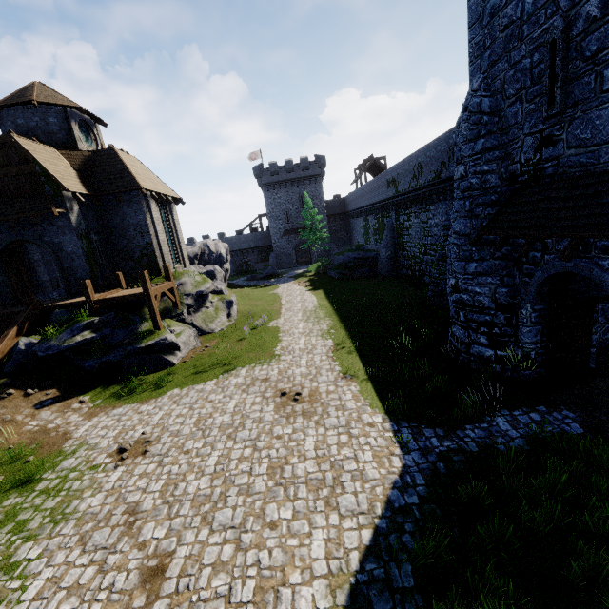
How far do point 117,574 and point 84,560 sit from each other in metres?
0.99

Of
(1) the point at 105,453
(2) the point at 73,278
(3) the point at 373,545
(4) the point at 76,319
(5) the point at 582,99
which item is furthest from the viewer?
(2) the point at 73,278

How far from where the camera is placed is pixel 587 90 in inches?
273

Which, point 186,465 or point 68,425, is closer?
point 186,465

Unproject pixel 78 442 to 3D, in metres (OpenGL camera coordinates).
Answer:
(-7.75, -4.75, -10.45)

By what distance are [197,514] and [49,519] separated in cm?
387

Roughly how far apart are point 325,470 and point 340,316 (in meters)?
13.0

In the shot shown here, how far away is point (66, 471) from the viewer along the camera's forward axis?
9086mm

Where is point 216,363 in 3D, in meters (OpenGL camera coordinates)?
(-4.43, -2.99, -15.31)

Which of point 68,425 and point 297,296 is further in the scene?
point 297,296

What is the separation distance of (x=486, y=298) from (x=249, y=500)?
32.6 ft

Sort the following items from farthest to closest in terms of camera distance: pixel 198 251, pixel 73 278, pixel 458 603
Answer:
pixel 198 251
pixel 73 278
pixel 458 603

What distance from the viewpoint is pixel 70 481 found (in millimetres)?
8664

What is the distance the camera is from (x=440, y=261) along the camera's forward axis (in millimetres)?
18984

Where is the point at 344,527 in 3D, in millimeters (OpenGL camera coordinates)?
(833, -4597, -6273)

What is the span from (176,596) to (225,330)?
52.2ft

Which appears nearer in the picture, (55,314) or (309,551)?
(309,551)

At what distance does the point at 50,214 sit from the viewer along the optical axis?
17.2 meters

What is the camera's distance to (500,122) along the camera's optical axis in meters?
9.80

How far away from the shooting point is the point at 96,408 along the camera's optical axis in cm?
1262

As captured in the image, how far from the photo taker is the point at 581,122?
23.6 ft

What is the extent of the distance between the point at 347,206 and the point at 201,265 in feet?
107

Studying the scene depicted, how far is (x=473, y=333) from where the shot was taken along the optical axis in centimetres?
1154
